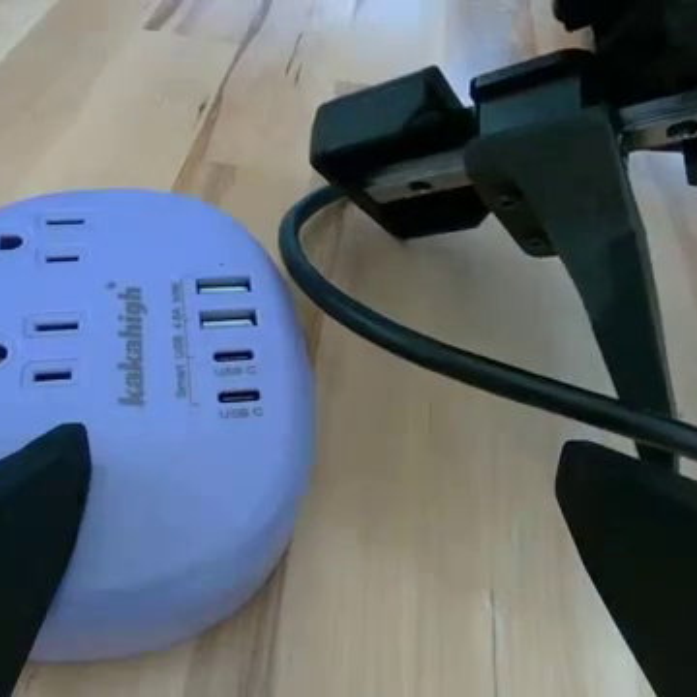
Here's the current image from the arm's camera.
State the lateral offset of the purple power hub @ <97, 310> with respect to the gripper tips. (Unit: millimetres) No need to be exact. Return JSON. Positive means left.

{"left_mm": 46}

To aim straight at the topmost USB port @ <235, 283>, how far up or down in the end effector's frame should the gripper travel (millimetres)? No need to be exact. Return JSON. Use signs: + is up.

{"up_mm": 22}

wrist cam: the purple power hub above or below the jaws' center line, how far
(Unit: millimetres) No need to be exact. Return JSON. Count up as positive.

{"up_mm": 19}

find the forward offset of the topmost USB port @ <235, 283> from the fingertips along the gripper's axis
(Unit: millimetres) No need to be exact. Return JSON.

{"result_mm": 42}

